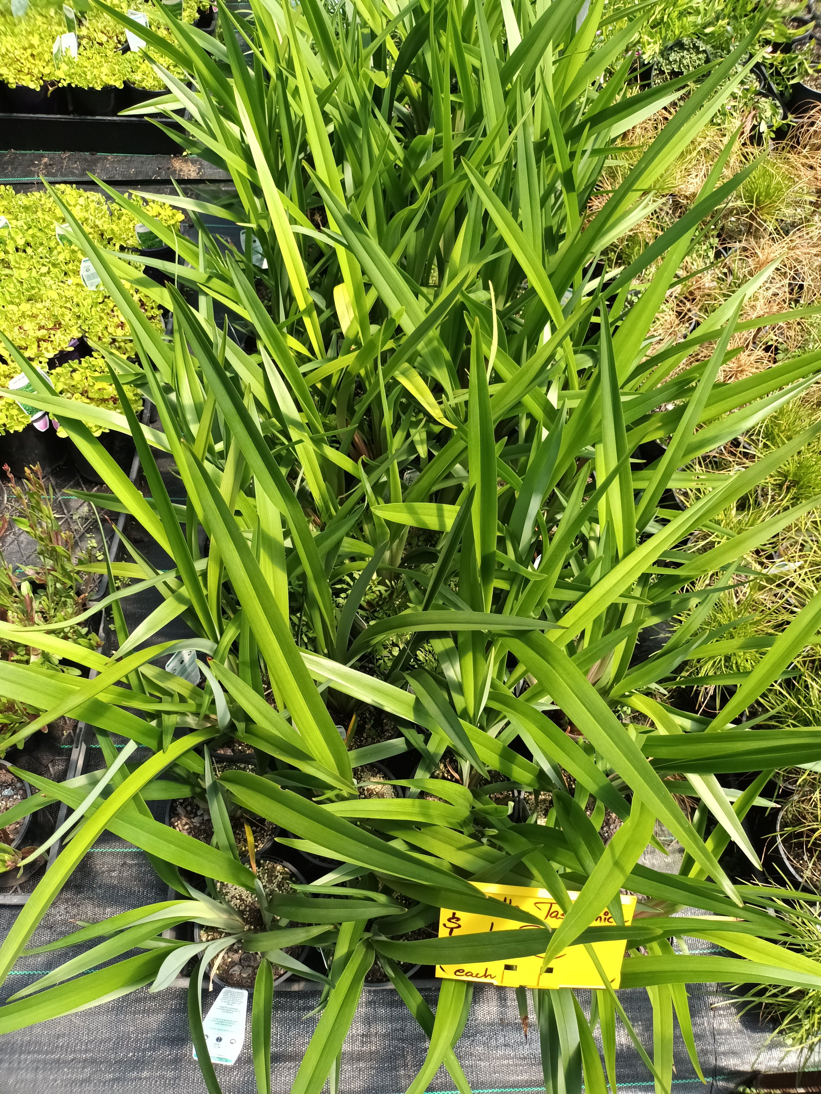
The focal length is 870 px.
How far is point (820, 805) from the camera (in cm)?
107.9
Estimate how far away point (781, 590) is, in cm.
124.7
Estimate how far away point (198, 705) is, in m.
0.83
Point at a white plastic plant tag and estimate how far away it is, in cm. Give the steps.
Pixel: (225, 1025)
Edge pixels: (218, 1062), (234, 988)
Apparent size = sqrt((234 - 218)^2 + (1062 - 988)^2) = 76 px
True size: about 7.8 cm
Depth = focal length * true size / apparent size = 870 * 7.8 / 76 = 89.3 cm
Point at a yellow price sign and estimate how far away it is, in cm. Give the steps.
Pixel: (530, 967)
Edge pixels: (440, 937), (622, 952)
Apparent size = sqrt((622 - 440)^2 + (952 - 937)^2) = 183 px
True size: about 16.3 cm
Depth = focal length * true size / apparent size = 870 * 16.3 / 183 = 77.5 cm
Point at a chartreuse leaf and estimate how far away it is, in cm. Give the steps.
Pixel: (259, 456)
Edge pixels: (174, 292), (332, 624)
Apparent size = sqrt((332 - 174)^2 + (624 - 292)^2) = 368 px
True size: about 32.8 cm
Depth = focal length * true size / apparent size = 870 * 32.8 / 368 = 77.5 cm
